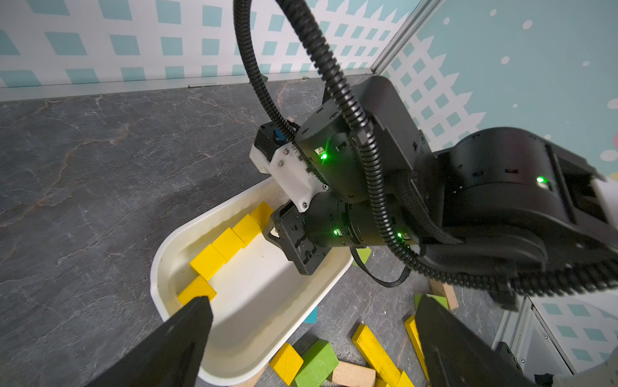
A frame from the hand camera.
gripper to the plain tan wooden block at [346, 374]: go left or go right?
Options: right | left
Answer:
right
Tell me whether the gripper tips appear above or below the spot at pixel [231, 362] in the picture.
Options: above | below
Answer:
above
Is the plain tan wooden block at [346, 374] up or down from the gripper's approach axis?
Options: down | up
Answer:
down
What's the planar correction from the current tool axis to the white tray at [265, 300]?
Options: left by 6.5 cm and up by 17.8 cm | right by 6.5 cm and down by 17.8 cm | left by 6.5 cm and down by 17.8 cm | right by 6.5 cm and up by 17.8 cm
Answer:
left by 6.5 cm and down by 17.8 cm
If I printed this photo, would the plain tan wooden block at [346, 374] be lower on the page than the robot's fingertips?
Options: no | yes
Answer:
yes
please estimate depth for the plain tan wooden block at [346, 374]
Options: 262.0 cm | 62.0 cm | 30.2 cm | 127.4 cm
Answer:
30.2 cm
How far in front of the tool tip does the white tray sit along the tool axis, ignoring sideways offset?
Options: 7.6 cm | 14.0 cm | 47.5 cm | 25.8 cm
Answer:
14.0 cm
